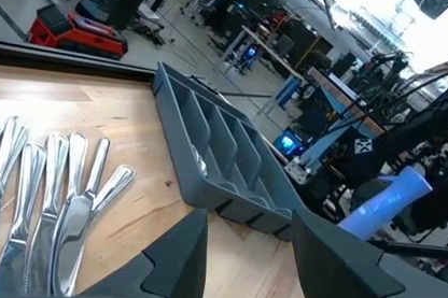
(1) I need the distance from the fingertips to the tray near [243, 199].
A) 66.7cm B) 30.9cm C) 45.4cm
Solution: B
